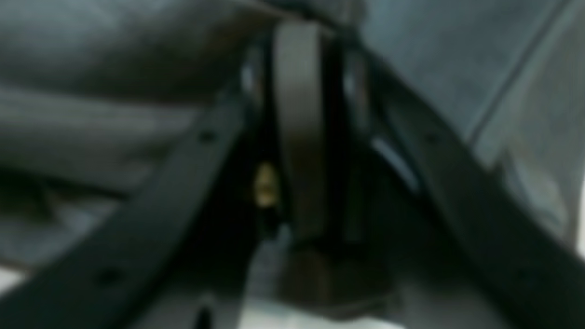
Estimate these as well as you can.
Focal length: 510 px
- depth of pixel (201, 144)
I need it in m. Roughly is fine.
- Somewhere near 0.08 metres.
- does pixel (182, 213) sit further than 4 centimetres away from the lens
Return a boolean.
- True
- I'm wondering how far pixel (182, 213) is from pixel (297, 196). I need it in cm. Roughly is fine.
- roughly 3 centimetres
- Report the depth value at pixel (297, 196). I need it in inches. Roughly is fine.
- Roughly 4 inches.
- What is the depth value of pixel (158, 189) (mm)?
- Close to 75 millimetres.
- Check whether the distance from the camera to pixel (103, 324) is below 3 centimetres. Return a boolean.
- False
